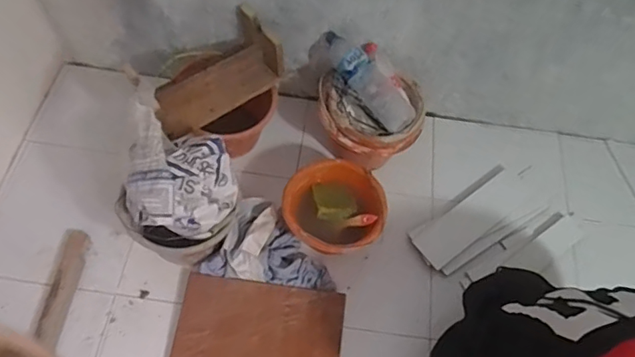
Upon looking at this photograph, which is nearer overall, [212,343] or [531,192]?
[212,343]

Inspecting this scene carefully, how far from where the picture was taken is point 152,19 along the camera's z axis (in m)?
1.43

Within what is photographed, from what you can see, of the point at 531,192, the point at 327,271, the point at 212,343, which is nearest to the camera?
the point at 212,343

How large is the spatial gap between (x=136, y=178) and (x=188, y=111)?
298mm

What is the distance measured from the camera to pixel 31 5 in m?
1.42

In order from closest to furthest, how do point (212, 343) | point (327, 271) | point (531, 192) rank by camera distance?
point (212, 343) < point (327, 271) < point (531, 192)

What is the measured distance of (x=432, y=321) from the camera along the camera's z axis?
130.6 cm

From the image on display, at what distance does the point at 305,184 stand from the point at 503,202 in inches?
22.82

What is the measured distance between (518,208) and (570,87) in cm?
36.9

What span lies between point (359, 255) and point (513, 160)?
570 millimetres

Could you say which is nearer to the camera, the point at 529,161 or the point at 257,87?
the point at 257,87

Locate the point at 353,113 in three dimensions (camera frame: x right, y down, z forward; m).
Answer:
(0.099, -0.177, 1.396)

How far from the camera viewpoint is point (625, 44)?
1.30m

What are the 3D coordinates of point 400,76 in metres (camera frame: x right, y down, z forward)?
(0.223, -0.275, 1.383)

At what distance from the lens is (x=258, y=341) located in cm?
123.2

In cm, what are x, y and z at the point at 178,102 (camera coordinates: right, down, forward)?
(-34.7, -18.9, 127.5)

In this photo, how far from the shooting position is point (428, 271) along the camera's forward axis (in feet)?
4.48

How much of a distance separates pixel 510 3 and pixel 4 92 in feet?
4.54

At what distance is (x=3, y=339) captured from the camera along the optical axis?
616mm

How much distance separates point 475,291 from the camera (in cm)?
114.6

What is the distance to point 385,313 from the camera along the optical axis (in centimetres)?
129.7

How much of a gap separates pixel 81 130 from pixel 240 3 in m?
0.61
